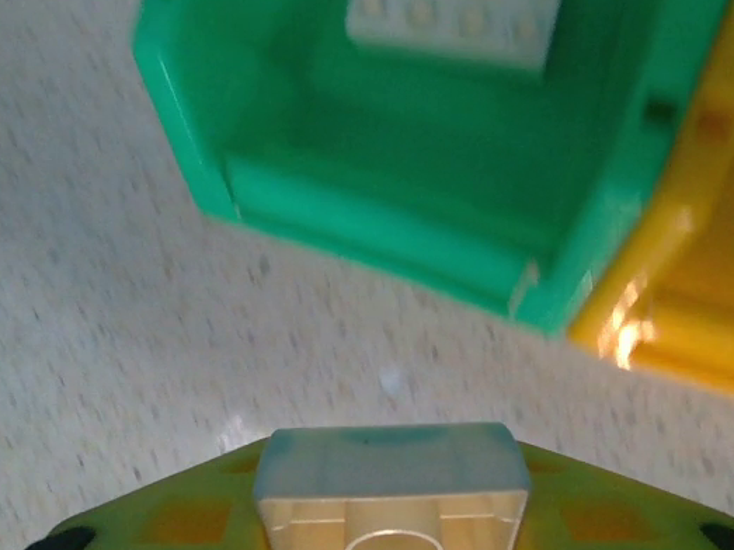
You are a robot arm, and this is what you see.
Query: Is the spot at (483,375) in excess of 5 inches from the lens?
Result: yes
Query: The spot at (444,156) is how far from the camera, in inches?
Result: ~7.4 inches
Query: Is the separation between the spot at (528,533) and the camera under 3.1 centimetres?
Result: no
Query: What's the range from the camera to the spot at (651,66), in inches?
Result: ~4.0 inches
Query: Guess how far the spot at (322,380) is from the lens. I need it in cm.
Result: ~20.8 centimetres
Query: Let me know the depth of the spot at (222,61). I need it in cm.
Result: ~14.7 centimetres
